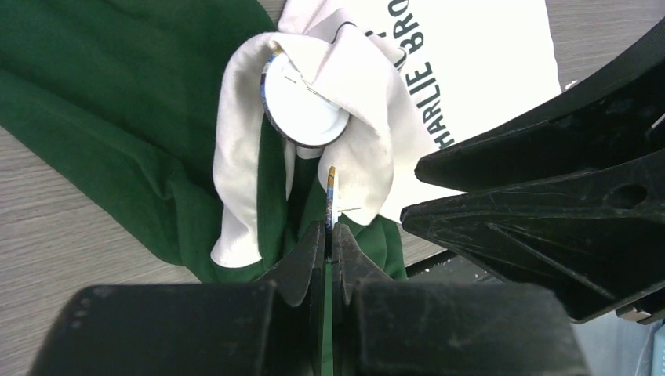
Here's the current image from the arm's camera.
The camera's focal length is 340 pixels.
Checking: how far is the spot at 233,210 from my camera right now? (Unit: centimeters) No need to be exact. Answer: 18 centimeters
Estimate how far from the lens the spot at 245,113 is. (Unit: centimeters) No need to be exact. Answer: 15 centimeters
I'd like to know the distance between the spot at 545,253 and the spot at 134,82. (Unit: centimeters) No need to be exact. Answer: 24 centimeters
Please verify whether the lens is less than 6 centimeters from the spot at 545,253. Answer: no
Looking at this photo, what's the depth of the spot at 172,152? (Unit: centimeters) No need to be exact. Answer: 23 centimeters
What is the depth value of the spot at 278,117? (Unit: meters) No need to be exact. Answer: 0.13 meters
